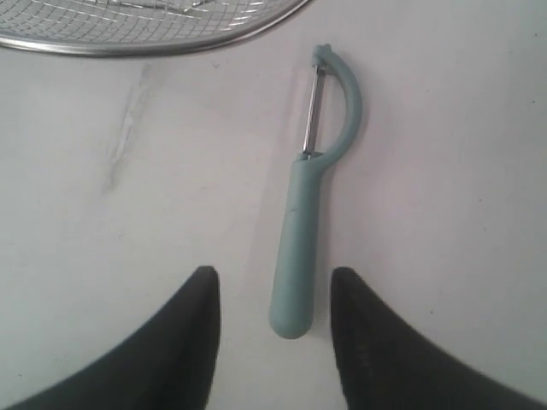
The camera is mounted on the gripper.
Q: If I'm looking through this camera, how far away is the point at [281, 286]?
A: 23.0 centimeters
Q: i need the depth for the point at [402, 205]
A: 24.8 centimeters
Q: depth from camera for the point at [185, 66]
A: 24.5 centimeters
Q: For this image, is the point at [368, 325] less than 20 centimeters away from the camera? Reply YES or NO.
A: YES
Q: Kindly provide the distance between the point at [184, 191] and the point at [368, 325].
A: 17.7 centimeters
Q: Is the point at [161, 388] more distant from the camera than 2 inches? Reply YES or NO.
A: YES
